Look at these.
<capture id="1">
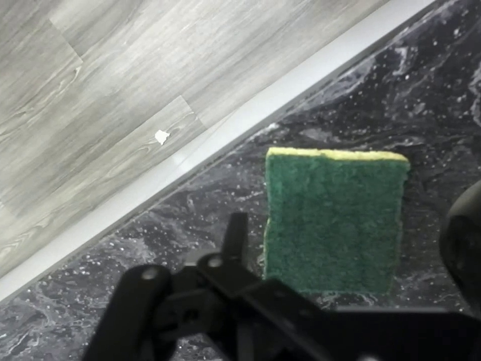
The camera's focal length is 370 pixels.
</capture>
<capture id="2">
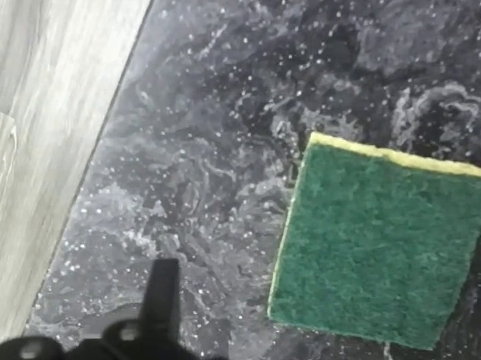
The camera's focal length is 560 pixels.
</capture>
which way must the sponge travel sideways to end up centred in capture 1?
left
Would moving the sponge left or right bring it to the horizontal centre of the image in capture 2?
left
